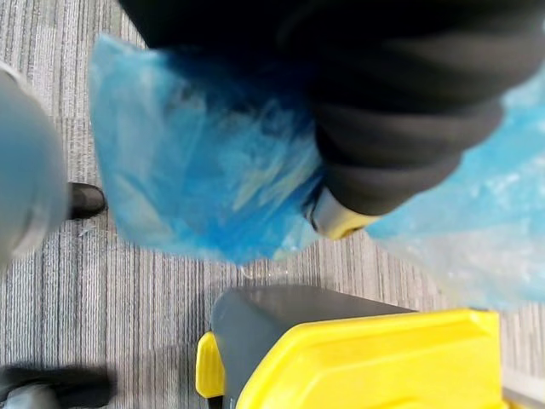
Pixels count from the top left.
What's the straight distance from the spot at (x=78, y=192) over to the spot at (x=225, y=107), in cm?
Answer: 50.1 cm.
In terms of distance from the camera, does the spot at (x=225, y=107) exceed the spot at (x=367, y=58)?
Answer: Yes.
Compute the depth of the spot at (x=78, y=192) in camera coordinates. In cm, please.
Answer: 45.3 cm.
How far does the camera sit from the spot at (x=171, y=205), in cm?
Answer: 10.3 cm.
distance camera the spot at (x=211, y=181)
In cm, please.
Answer: 9.6 cm.
How far apart, point to point, are the spot at (x=171, y=205) and the spot at (x=251, y=244), in cm?
Answer: 3.6 cm.
For this image, determine the depth of the spot at (x=219, y=55). In cm, please.
Answer: 7.3 cm.
